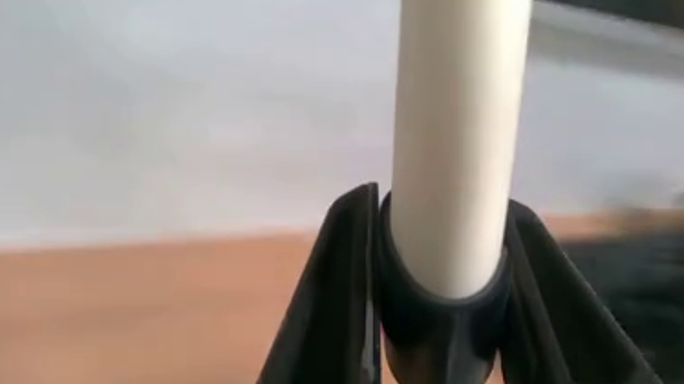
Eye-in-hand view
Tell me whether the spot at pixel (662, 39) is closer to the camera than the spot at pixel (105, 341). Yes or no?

No

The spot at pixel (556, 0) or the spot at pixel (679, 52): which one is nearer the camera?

The spot at pixel (556, 0)

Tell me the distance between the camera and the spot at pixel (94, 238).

About 27.9 inches

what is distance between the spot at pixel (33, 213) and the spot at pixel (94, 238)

About 2.7 inches

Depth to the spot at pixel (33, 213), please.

About 26.4 inches

